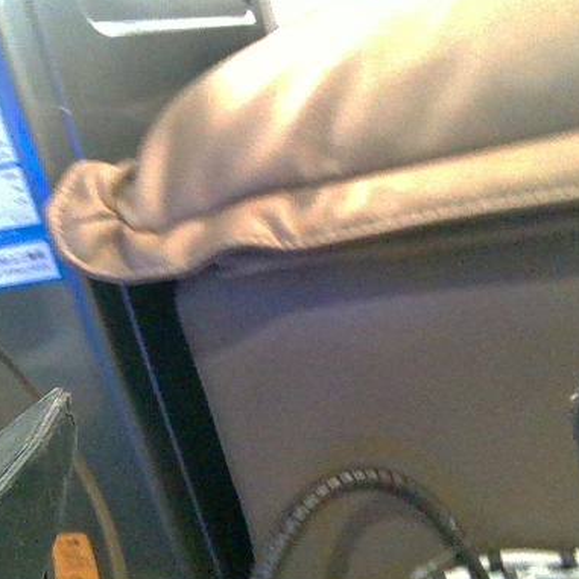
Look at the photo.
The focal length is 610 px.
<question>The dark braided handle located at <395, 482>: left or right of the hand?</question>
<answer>right</answer>
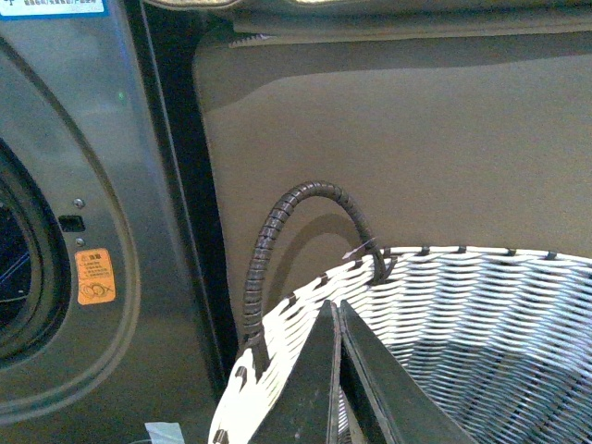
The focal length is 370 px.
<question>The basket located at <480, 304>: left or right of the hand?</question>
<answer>right</answer>
